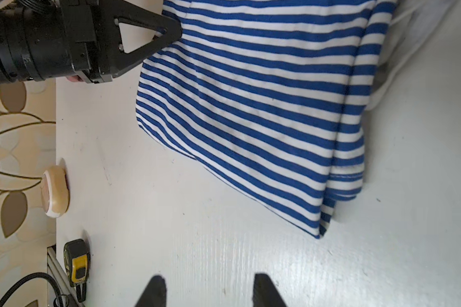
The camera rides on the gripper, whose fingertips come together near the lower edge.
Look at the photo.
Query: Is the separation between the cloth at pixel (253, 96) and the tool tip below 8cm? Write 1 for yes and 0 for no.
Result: 0
